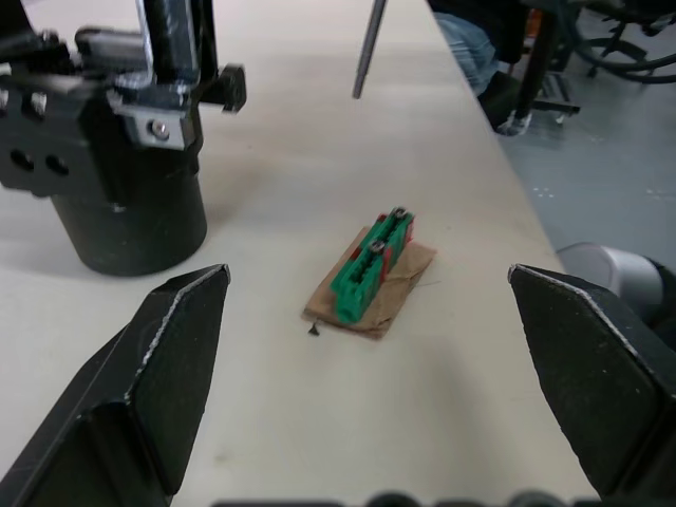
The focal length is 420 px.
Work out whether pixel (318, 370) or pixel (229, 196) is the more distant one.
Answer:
pixel (229, 196)
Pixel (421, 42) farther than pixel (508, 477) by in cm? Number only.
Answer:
26.5
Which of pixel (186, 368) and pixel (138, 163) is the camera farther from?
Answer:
pixel (138, 163)
